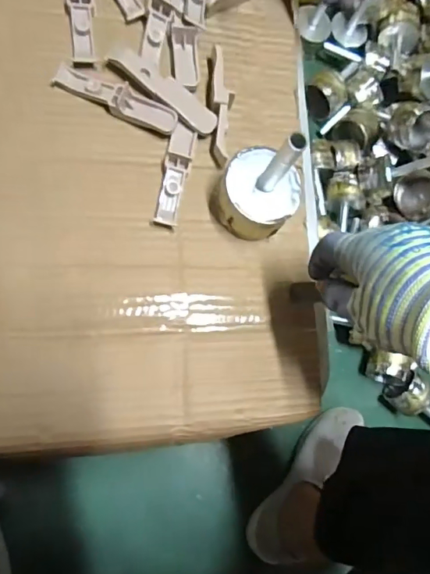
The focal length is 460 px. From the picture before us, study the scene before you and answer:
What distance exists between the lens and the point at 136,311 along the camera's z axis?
369 millimetres

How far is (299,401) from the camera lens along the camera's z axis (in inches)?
14.73

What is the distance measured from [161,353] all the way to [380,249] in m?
0.18

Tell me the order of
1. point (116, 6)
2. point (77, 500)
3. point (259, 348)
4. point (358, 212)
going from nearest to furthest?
point (259, 348) → point (116, 6) → point (77, 500) → point (358, 212)

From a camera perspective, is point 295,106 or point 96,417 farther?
point 295,106

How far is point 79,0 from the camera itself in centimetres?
41.4

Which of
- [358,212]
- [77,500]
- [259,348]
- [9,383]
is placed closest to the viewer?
[9,383]

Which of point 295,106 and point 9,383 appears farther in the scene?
point 295,106

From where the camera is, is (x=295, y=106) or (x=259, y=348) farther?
(x=295, y=106)

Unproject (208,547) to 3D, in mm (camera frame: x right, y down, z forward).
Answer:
(-9, 376, 622)

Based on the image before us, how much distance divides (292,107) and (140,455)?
1.548 ft

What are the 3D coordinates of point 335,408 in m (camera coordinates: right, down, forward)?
(0.180, 0.185, 0.670)

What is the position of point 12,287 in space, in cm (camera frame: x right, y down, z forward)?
(-15.3, 0.3, 36.0)

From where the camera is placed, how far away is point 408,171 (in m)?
0.69

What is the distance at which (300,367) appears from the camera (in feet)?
1.26

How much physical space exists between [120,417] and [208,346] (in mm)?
88

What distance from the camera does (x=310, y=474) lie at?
0.58m

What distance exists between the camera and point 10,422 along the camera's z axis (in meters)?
0.34

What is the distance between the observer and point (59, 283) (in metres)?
0.36

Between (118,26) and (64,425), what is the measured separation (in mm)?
330

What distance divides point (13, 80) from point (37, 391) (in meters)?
0.25

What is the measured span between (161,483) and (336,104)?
0.64 metres

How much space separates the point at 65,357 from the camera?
349 mm
